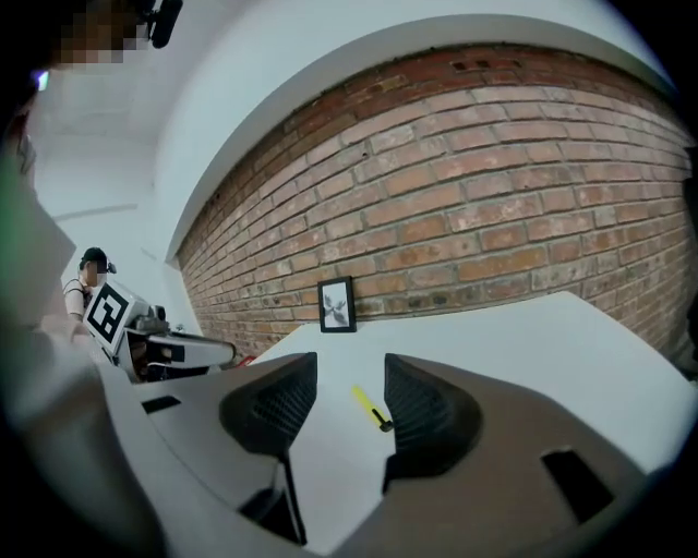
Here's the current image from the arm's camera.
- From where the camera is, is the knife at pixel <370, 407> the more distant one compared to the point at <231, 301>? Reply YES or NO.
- NO
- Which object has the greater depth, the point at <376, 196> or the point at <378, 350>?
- the point at <376, 196>
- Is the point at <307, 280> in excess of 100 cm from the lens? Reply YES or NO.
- NO
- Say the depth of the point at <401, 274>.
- 39.5 cm
